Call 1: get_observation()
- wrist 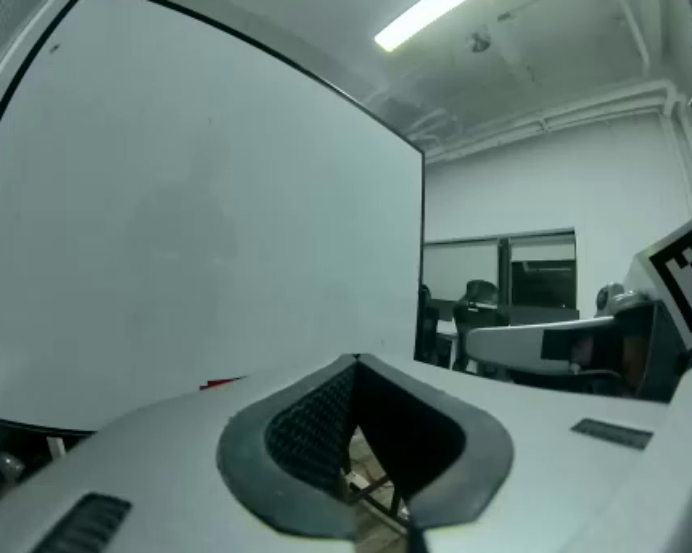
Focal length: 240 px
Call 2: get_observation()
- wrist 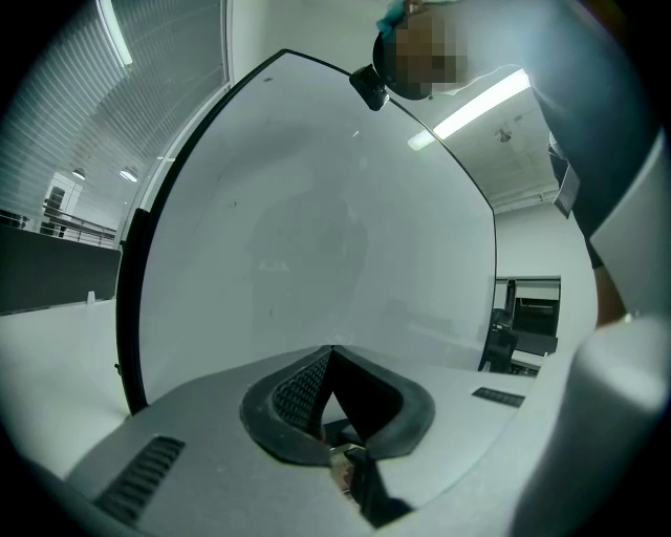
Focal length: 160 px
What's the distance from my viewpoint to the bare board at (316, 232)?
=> 8.3 in
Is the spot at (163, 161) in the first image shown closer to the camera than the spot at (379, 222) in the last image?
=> no
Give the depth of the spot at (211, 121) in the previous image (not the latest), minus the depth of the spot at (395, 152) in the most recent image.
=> 2.4 in
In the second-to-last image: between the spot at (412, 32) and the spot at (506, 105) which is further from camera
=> the spot at (506, 105)
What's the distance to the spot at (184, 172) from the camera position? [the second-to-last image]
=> 13.1 in
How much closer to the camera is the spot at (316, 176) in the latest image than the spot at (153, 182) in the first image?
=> 3.7 in
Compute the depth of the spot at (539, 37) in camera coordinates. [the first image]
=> 41.2 in
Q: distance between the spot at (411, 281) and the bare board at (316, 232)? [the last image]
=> 7.9 in
